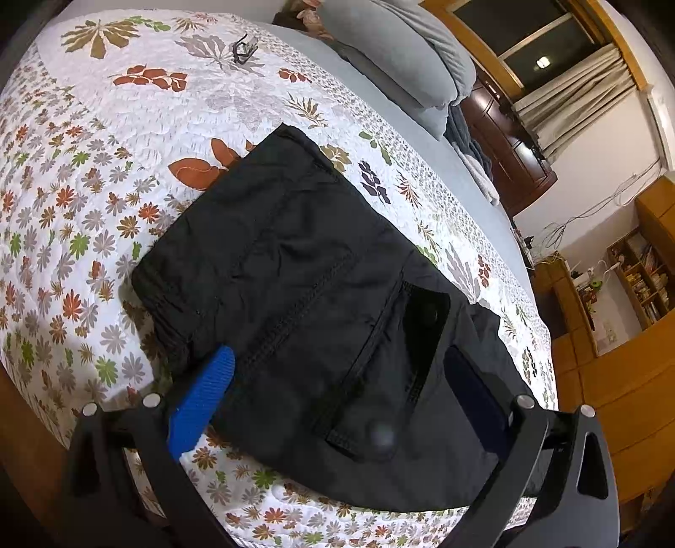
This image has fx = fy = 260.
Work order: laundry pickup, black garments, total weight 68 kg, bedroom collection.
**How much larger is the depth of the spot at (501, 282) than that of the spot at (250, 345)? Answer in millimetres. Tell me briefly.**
Around 515 mm deeper.

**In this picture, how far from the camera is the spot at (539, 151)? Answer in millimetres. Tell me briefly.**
Roughly 1395 mm from the viewpoint.

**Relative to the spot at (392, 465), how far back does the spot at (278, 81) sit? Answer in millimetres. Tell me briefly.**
Around 199 mm, I think.

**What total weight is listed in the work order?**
68 kg

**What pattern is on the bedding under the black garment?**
It has a pattern of flowers and leaves in red, brown, green and grey on white.

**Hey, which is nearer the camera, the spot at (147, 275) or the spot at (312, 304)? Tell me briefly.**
I'd say the spot at (147, 275).

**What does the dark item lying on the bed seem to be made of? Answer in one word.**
Fabric

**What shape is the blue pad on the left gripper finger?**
It is a narrow, elongated strip, roughly rectangular with a rounded end.

